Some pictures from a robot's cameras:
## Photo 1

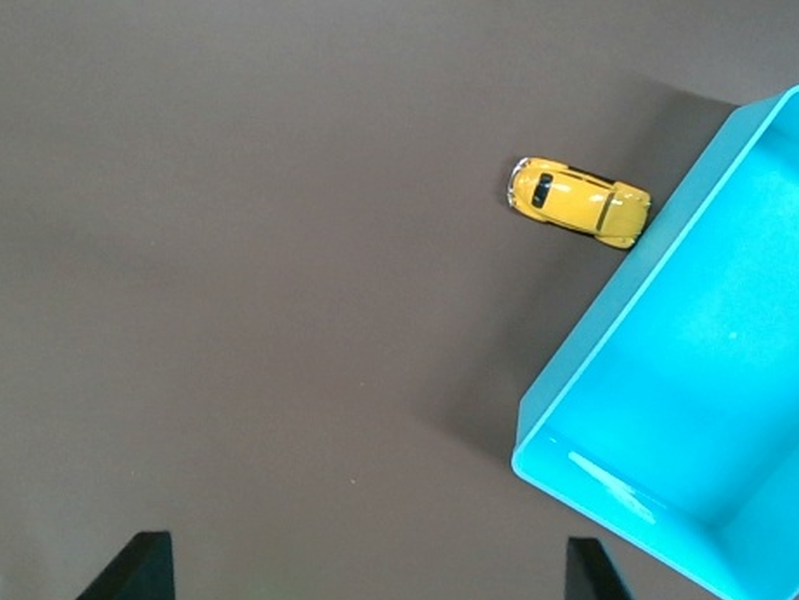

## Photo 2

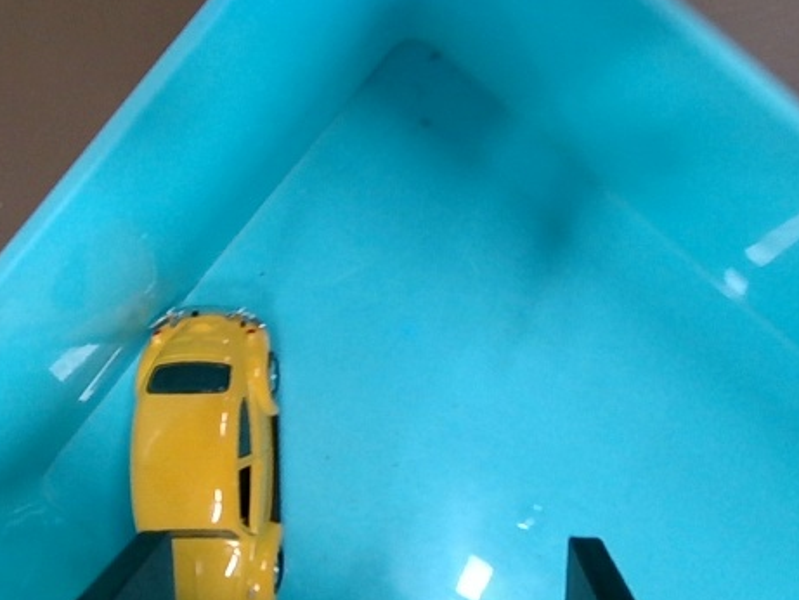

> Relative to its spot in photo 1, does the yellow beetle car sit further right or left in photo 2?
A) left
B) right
A)
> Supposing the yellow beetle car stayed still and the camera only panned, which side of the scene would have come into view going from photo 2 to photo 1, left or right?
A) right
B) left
B)
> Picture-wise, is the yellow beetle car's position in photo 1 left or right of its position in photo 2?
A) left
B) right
B)
